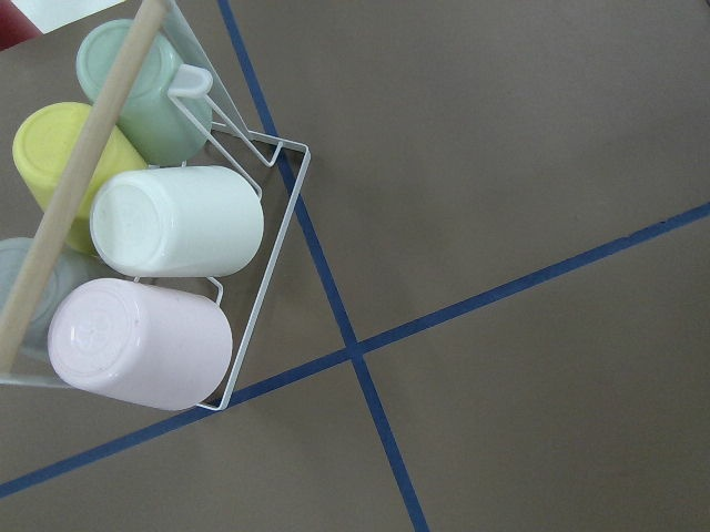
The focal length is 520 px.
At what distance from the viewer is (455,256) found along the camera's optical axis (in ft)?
1.38

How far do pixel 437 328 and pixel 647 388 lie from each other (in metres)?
0.16

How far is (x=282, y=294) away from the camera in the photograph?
16.74 inches

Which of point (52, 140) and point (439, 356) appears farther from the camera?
point (439, 356)

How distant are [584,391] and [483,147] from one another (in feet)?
0.69

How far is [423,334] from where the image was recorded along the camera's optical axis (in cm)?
40.7

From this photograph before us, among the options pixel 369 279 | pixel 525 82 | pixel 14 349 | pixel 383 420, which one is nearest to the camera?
pixel 14 349

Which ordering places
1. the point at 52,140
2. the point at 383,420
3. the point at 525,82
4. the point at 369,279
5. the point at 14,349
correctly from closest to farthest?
the point at 14,349
the point at 52,140
the point at 383,420
the point at 369,279
the point at 525,82

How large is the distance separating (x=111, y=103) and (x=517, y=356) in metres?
0.32

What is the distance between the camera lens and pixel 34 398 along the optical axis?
42.3cm

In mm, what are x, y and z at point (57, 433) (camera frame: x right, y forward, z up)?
(-240, 414, -133)

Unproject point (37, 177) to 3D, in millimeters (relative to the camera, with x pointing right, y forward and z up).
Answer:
(-175, 282, 50)

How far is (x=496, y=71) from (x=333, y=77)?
0.475 feet

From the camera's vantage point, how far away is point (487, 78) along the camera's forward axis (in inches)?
17.86

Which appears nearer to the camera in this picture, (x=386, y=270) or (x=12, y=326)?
(x=12, y=326)

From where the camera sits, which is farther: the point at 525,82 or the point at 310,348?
the point at 525,82

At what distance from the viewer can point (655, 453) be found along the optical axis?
37.3cm

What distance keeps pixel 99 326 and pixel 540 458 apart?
1.021ft

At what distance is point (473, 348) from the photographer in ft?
1.32

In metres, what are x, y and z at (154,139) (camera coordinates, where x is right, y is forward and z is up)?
(-0.128, 0.328, 0.083)

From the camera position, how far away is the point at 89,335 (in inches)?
10.17

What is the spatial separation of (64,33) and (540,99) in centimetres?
45.9

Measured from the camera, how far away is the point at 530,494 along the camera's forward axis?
374 mm
